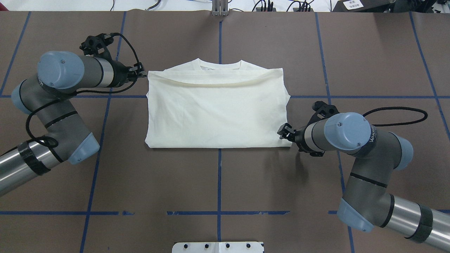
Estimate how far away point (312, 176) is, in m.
0.798
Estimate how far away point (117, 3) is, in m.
1.192
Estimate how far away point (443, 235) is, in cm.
46.7
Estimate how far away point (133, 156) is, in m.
0.819
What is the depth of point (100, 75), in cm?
58.0
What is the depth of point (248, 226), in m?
0.743
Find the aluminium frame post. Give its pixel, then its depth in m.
(219, 7), 0.991 m
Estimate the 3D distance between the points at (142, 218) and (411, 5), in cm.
145.2
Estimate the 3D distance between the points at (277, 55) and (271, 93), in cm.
18.5
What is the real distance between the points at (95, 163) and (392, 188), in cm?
96.6
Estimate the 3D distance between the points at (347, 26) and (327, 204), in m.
0.731
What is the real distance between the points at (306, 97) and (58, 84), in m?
0.750
